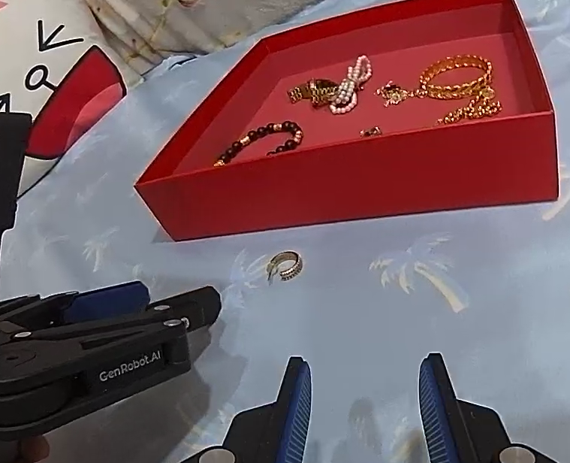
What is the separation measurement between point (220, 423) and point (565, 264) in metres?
0.162

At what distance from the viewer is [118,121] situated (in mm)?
574

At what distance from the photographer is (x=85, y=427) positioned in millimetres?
215

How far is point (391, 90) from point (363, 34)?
0.327ft

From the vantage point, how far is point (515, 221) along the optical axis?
20.0 cm

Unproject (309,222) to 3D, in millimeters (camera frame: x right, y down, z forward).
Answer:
(14, -5, 260)

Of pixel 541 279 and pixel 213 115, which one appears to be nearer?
pixel 541 279

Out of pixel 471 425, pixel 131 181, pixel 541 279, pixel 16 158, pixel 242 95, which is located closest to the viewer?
pixel 471 425

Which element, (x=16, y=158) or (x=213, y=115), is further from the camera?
(x=213, y=115)

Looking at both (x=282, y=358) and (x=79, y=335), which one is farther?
(x=282, y=358)

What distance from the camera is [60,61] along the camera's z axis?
1.921 ft

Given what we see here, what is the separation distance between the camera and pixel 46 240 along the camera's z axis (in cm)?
42.3

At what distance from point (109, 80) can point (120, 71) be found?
32 millimetres

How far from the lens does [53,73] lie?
0.580 meters

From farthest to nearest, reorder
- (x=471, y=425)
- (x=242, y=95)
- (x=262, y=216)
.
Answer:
(x=242, y=95) > (x=262, y=216) > (x=471, y=425)

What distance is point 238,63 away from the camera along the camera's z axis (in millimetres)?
401

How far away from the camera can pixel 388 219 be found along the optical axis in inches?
9.37

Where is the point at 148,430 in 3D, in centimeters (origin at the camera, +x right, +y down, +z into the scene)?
(-6.7, 9.1, 19.8)

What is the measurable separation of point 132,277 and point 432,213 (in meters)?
0.196

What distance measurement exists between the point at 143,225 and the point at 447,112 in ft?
0.783

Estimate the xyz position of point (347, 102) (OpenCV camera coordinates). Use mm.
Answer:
(47, -102, 358)

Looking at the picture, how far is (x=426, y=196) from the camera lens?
222 mm

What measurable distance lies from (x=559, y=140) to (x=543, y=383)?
15.5cm
